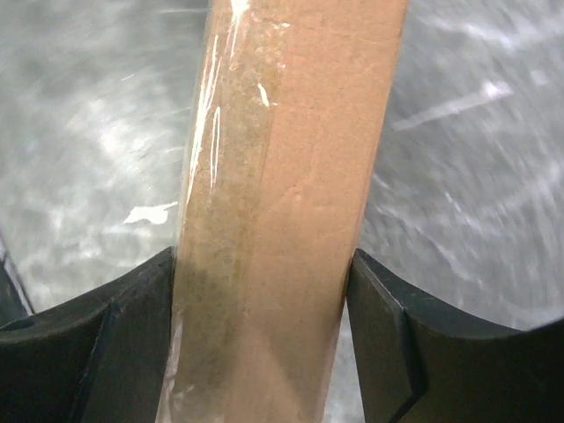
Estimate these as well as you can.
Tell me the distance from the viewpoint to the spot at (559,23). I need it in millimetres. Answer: 298 millimetres.
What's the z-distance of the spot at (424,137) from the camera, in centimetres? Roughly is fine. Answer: 31 centimetres.
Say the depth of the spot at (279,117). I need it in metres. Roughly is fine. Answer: 0.12 metres.
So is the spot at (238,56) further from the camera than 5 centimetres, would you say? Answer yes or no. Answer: Yes.
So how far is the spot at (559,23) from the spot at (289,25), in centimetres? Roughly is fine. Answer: 30 centimetres.
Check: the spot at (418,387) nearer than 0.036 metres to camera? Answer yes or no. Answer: No.
